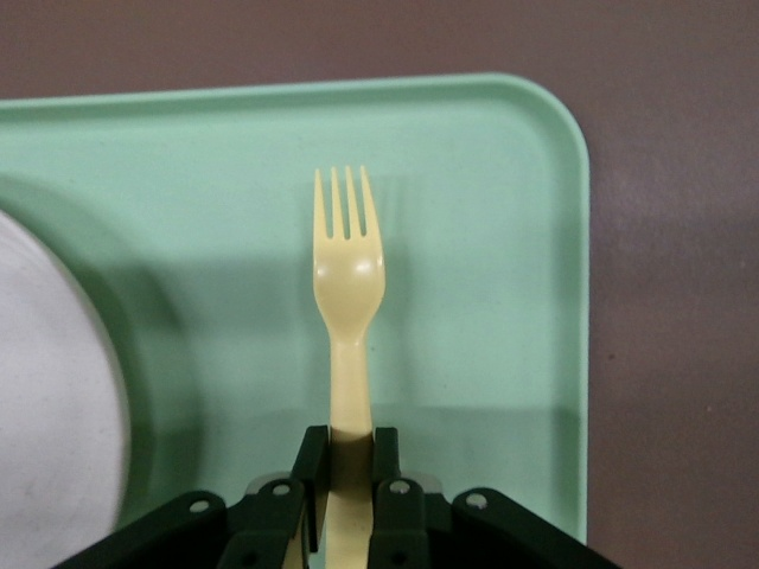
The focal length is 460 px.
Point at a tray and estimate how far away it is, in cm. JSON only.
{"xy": [172, 198], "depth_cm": 18.0}
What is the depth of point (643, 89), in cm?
16.4
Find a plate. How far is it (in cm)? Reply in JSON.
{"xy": [64, 429], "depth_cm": 18.7}
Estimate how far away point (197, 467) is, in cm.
18.7
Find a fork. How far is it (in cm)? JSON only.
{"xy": [349, 266], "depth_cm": 15.3}
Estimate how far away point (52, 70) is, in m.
0.182
